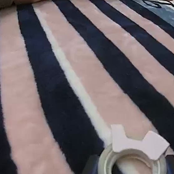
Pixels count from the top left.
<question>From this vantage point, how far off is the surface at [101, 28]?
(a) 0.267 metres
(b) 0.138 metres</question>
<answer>a</answer>
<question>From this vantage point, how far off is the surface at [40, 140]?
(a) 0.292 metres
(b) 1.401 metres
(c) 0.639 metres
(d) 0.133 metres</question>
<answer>d</answer>
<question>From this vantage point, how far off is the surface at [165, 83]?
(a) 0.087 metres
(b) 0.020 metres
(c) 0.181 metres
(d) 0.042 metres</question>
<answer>c</answer>
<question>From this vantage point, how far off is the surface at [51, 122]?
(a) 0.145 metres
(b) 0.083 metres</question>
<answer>a</answer>
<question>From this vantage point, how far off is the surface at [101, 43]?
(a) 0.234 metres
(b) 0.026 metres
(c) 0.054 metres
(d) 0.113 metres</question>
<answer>a</answer>
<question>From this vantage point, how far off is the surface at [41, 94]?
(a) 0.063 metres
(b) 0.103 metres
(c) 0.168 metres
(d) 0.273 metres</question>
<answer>c</answer>
